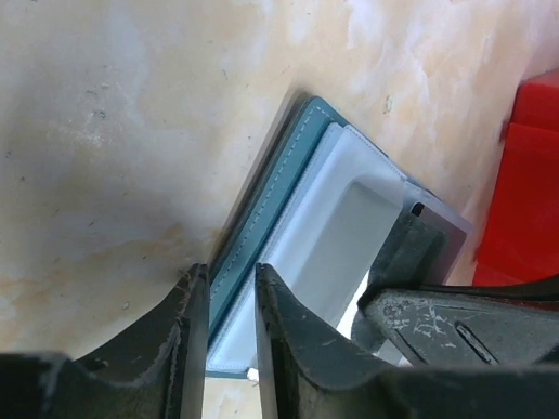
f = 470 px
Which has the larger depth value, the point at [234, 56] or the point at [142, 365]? The point at [234, 56]
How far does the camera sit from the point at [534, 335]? Approx. 18.9 cm
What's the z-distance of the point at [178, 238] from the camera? Approx. 14.0 cm
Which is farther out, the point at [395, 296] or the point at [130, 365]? The point at [395, 296]
